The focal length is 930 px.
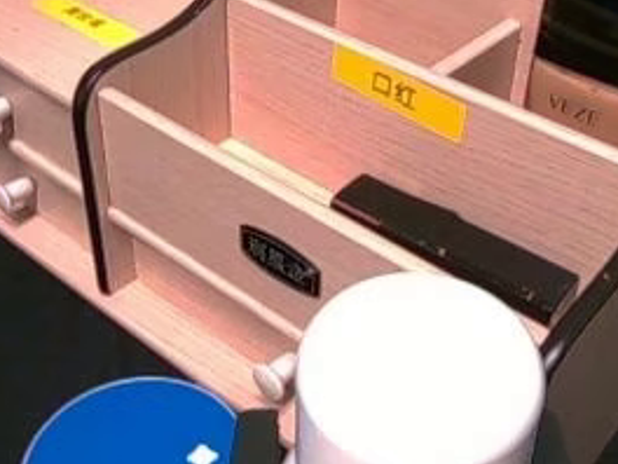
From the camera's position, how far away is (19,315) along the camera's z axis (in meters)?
0.34

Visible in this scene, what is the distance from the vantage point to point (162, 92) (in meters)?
0.31

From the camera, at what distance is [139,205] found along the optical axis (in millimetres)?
301

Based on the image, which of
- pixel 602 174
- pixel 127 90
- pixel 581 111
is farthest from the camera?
pixel 127 90

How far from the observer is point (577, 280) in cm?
26.1

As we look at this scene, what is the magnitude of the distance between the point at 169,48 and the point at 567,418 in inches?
6.63

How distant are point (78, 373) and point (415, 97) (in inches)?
5.73

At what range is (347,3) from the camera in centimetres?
35.3

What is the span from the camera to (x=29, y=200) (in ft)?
1.18

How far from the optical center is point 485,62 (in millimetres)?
297

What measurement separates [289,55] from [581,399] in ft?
0.47

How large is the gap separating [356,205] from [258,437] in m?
0.14

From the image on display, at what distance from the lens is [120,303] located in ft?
1.10

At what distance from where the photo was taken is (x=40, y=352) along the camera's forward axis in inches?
12.72

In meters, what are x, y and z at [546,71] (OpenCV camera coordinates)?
(0.072, -0.049, 0.273)

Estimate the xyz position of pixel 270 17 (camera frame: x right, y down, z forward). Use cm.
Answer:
(-1.2, -7.0, 29.9)

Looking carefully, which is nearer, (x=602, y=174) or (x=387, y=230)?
(x=602, y=174)

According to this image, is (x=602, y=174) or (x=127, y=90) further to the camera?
(x=127, y=90)

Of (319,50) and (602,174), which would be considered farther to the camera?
(319,50)

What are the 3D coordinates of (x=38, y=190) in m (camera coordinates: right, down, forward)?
(-0.102, -0.016, 0.356)

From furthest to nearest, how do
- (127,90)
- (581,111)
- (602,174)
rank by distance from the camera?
(127,90) → (581,111) → (602,174)

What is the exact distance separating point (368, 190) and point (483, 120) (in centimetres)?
4.8
